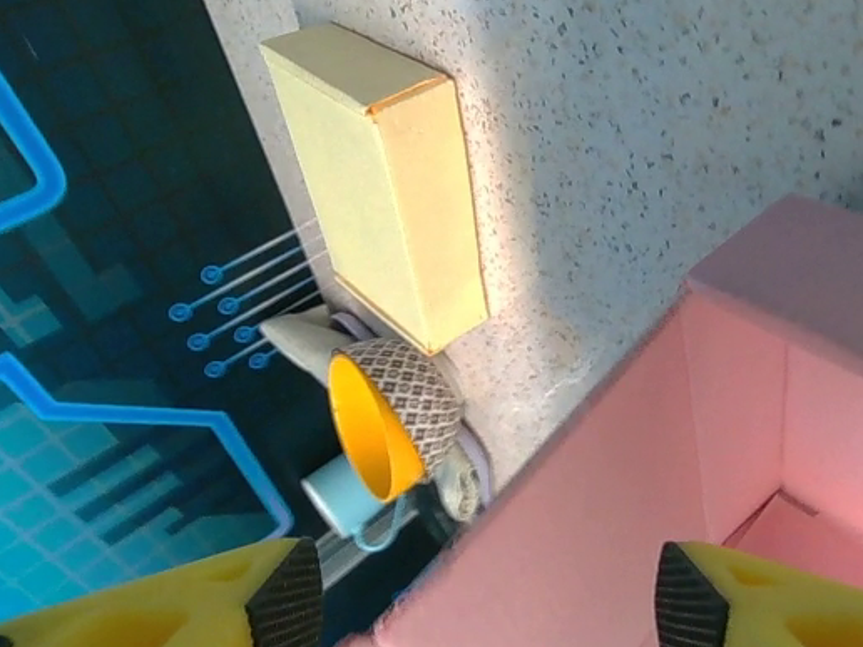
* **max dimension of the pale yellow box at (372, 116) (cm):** 17
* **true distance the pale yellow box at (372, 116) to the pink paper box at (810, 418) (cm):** 20
